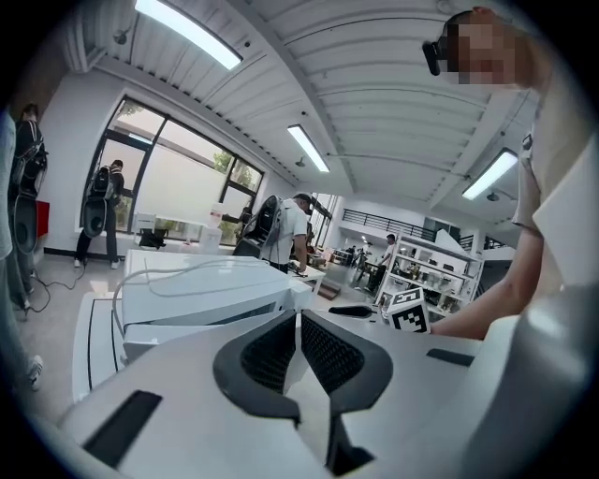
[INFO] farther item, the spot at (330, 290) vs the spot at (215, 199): the spot at (330, 290)
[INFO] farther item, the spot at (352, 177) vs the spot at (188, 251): the spot at (352, 177)
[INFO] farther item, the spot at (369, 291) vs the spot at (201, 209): the spot at (369, 291)
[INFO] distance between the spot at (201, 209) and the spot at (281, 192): 231 cm
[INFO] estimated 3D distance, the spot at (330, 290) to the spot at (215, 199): 351 cm
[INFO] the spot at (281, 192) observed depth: 420 cm
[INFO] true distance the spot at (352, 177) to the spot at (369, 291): 321 cm
